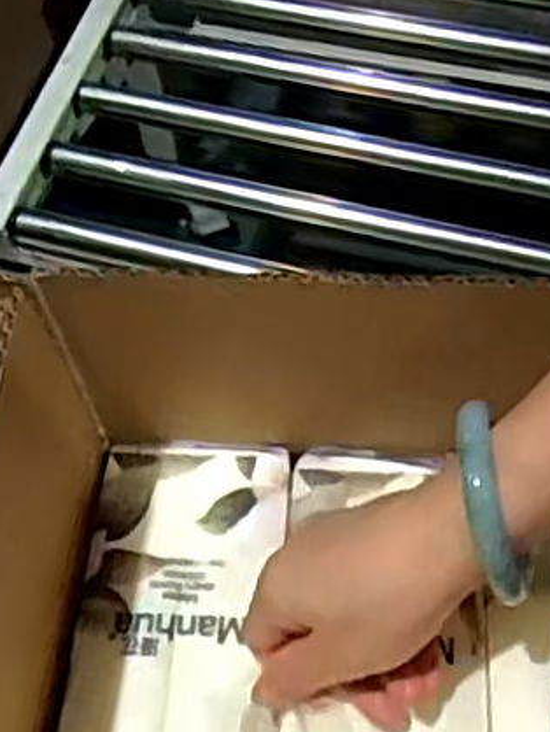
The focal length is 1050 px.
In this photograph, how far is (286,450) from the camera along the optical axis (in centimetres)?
50.9

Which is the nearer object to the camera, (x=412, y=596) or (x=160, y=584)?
(x=412, y=596)

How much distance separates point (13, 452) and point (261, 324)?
0.126m

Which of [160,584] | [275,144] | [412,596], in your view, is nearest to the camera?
[412,596]

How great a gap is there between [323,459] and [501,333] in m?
0.103

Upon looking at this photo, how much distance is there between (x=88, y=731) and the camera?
0.463 metres

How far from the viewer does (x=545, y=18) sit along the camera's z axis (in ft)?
3.200

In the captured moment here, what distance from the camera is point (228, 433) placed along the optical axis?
0.512m

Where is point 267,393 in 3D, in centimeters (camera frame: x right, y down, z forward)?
(-0.3, 1.2, 50.4)

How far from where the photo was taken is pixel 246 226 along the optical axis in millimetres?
913

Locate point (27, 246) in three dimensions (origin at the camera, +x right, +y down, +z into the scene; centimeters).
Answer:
(-21.6, -10.7, 93.1)

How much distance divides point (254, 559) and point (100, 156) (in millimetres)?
549

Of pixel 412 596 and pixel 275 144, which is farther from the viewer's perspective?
pixel 275 144

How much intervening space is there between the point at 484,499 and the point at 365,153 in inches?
24.09

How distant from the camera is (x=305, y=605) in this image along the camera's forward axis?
0.406 m

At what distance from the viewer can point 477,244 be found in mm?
876

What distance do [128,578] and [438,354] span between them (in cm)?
17.1

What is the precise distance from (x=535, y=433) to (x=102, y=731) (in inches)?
9.02

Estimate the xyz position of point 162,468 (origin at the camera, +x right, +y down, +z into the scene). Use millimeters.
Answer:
(-52, 47, 510)

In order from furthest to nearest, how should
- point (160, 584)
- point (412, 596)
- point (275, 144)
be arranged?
point (275, 144) → point (160, 584) → point (412, 596)

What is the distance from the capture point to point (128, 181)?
93.6 cm

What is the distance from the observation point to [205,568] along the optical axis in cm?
48.7
